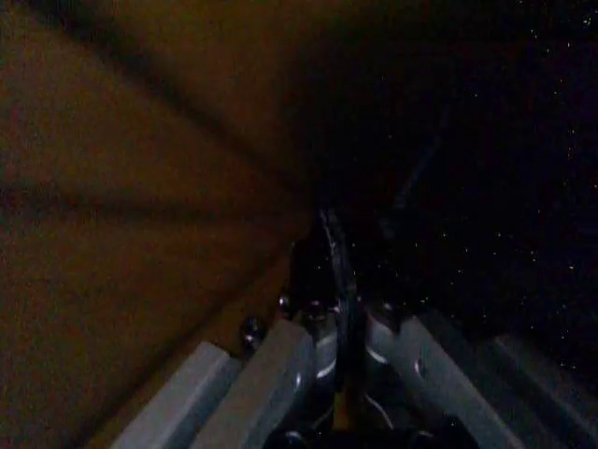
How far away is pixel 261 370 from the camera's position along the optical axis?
0.069m
